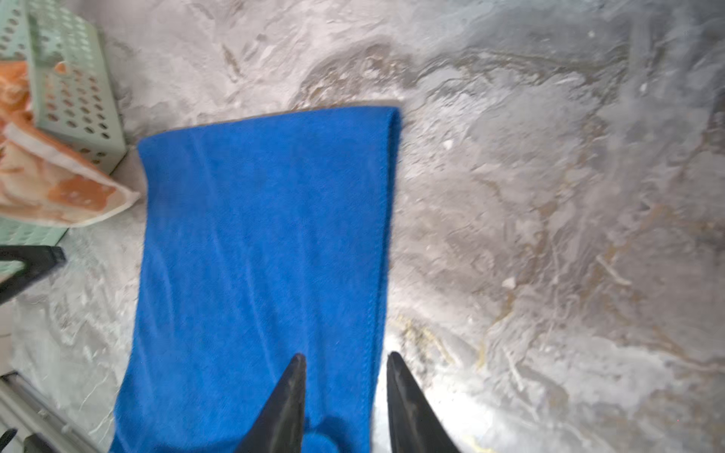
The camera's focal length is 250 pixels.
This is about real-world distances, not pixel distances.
How far off is the spot at pixel x=281, y=382 from the spot at pixel x=222, y=290? Answer: 18.8 cm.
Roughly how far is the spot at pixel x=171, y=390 from the spot at pixel x=543, y=224 in the actual scene? Answer: 34.5 cm.
I need to know: is the spot at pixel x=151, y=112 over 20 cm from the camera? Answer: Yep.
Where along the depth axis is the spot at pixel x=171, y=390, counting from the camera? Answer: 25.4 cm.
which one closer to camera, the spot at pixel x=543, y=224 or the spot at pixel x=222, y=290? Answer: The spot at pixel x=543, y=224.
How distant is the spot at pixel x=248, y=33 from the spot at pixel x=553, y=56? Answer: 25.4 cm.
